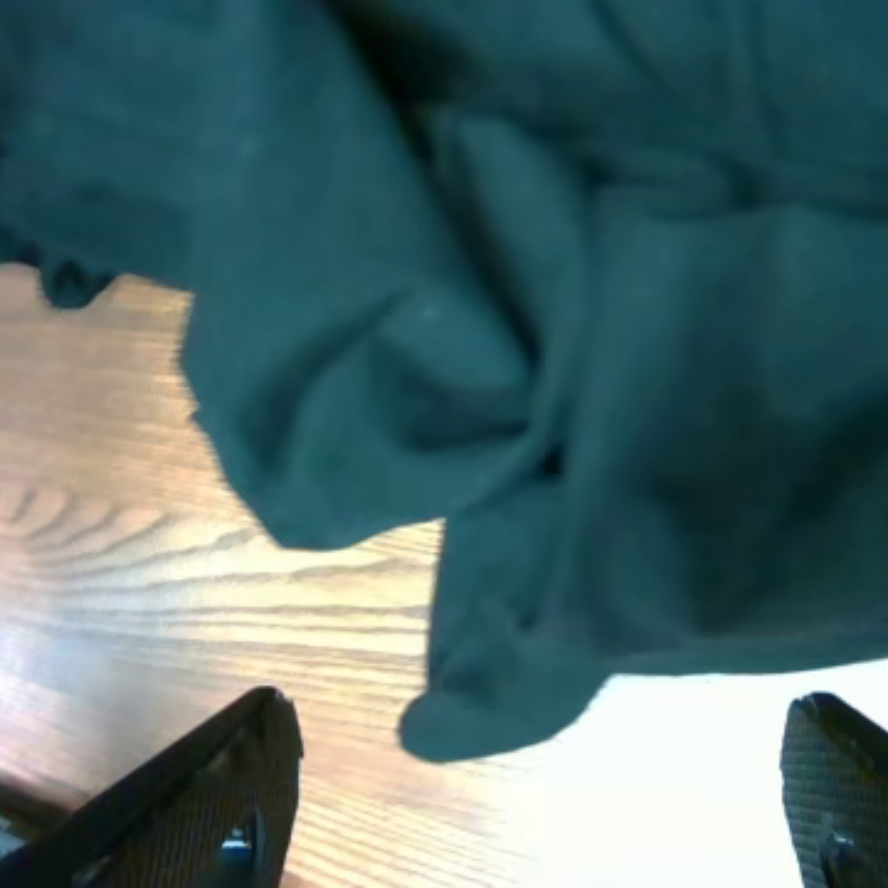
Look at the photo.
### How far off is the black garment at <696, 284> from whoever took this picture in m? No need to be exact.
approx. 0.18 metres

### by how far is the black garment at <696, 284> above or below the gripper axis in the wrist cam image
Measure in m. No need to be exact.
0.03 metres up

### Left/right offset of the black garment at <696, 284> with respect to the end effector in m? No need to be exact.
0.03 metres to the right

